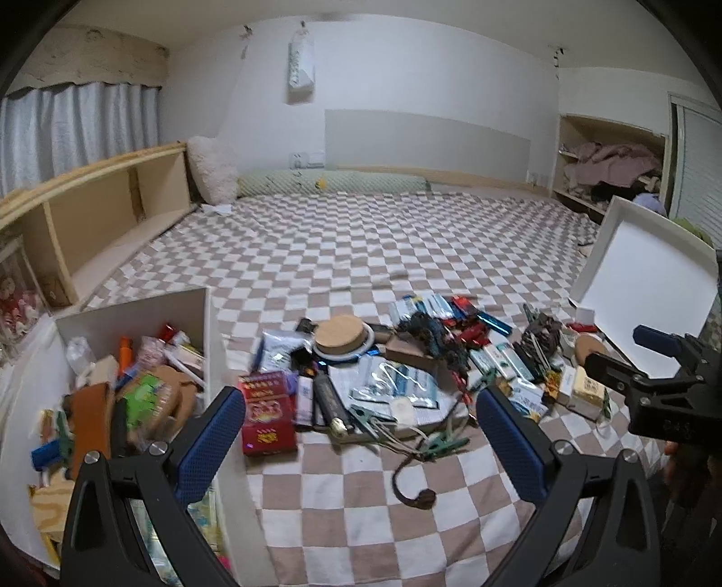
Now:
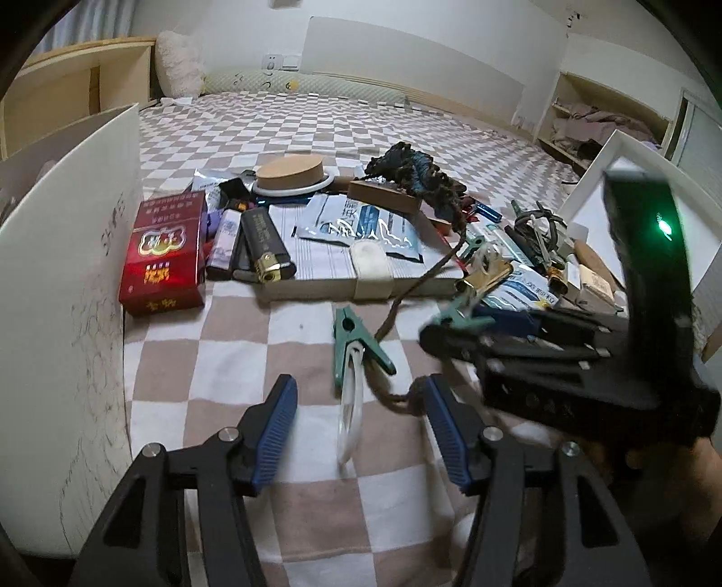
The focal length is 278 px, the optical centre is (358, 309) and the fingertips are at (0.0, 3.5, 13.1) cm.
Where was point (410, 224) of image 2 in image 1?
[430, 376]
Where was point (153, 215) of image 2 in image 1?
[252, 390]
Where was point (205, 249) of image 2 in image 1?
[292, 410]
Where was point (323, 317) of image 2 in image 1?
[375, 454]
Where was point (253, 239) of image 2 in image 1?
[325, 405]
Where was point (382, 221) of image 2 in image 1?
[411, 378]
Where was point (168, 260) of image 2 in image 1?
[272, 427]
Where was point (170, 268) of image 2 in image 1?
[276, 433]
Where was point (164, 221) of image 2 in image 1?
[262, 396]
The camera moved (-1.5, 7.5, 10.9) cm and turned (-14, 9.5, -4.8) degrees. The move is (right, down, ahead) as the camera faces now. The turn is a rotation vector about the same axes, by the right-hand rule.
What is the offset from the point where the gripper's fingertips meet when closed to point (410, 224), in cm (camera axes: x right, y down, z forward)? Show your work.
In image 1: (430, 376)
Lens distortion: too large to triangulate
Depth ≈ 22.1 cm
Right of the camera ≈ 4.4 cm
Down from the camera ≈ -7.1 cm
Offset = (right, down, depth) - fingertips = (4.4, -7.1, 22.1) - (0.0, 3.5, 13.1) = (4.4, -10.6, 9.0) cm
If I closed now, would that point be between the fingertips? no
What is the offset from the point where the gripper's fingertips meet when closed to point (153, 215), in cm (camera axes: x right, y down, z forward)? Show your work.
In image 1: (252, 390)
Lens distortion: too large to triangulate
Depth ≈ 14.8 cm
Right of the camera ≈ -14.4 cm
Down from the camera ≈ -6.7 cm
Offset = (right, down, depth) - fingertips = (-14.4, -6.7, 14.8) - (0.0, 3.5, 13.1) = (-14.4, -10.2, 1.7) cm
If I closed now, would that point be between the fingertips? no
